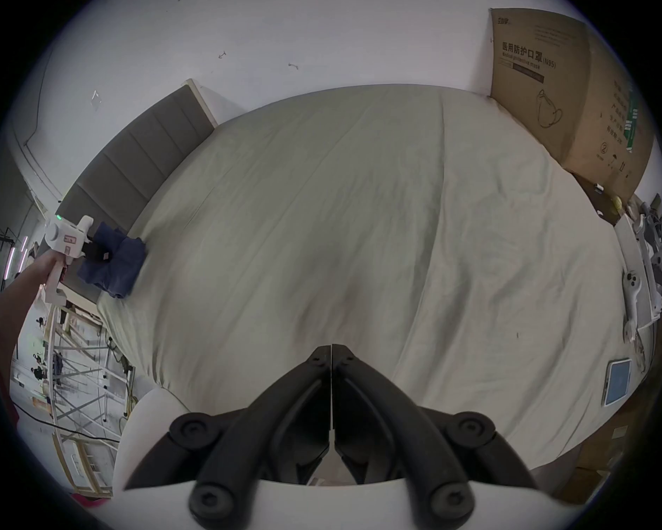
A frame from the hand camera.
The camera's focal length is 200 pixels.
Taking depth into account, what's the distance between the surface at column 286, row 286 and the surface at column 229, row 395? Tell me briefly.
~6.2 in
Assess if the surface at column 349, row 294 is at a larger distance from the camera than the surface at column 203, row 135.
No
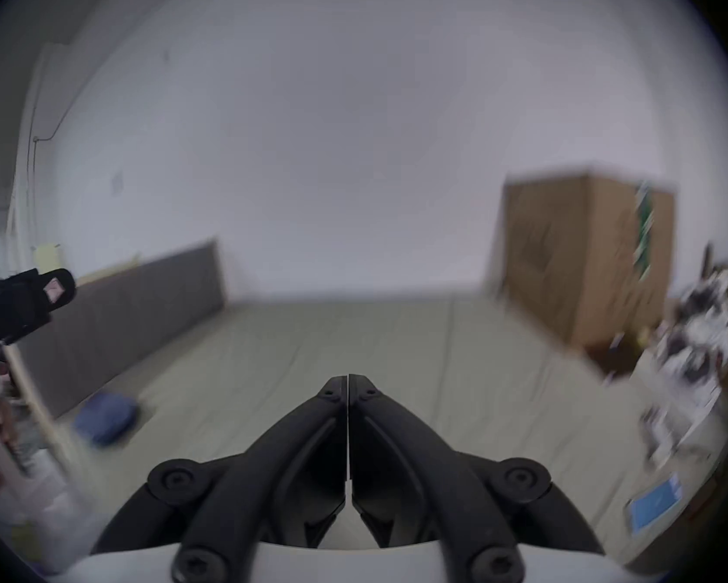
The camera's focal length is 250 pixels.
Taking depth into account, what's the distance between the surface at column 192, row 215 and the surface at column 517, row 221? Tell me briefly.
~70.1 in
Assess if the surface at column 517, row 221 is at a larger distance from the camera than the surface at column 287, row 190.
No
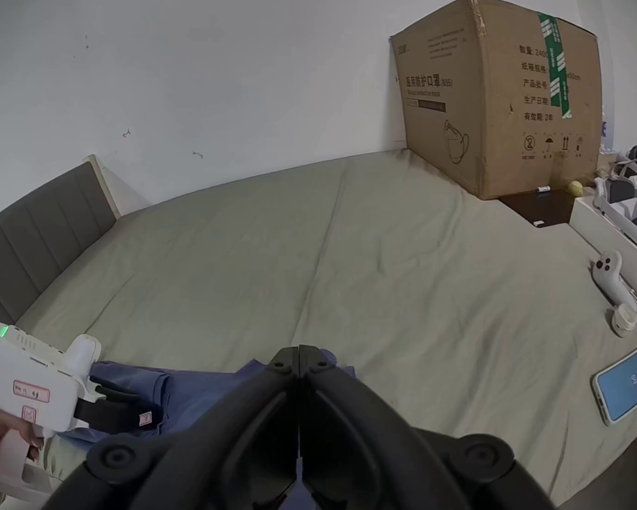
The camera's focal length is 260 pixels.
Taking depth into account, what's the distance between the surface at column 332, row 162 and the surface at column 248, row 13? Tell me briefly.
~29.0 in
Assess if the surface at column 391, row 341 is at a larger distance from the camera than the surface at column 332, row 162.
No
